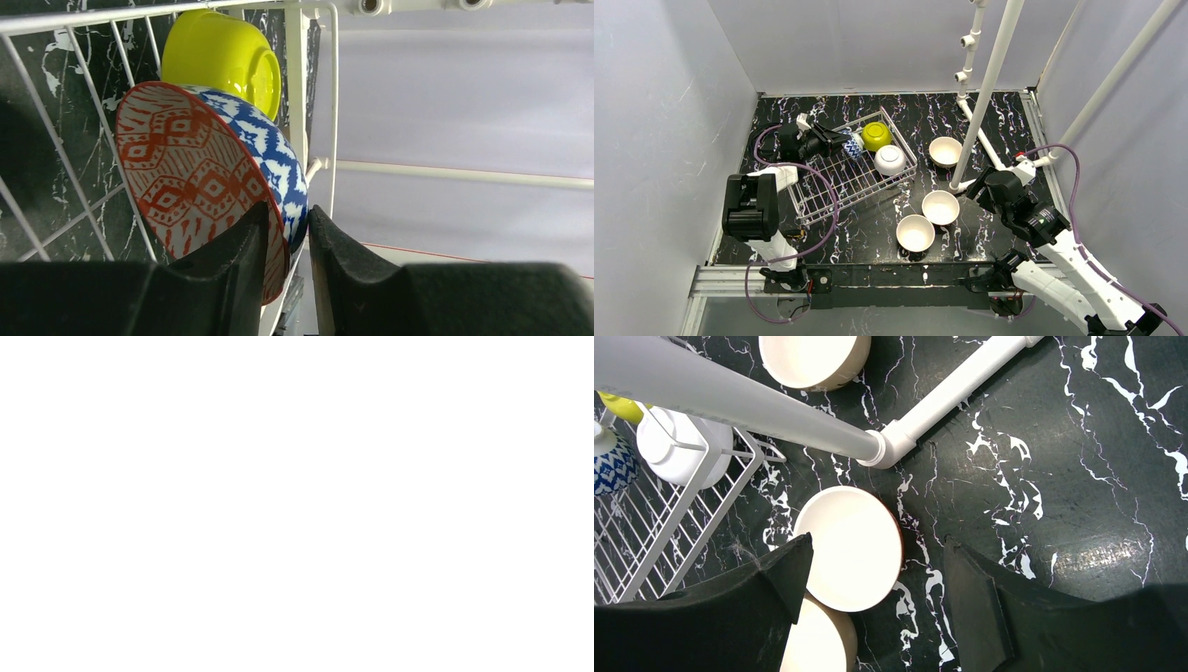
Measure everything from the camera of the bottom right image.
**Question:** Lateral shift needed to align the end effector with the orange-edged bowl near 849,550?
**Answer:** left 34mm

**Question:** How far forward along the gripper's pointing direction does the orange-edged bowl near 849,550 sit relative to the gripper's fingertips?
**Answer:** 87mm

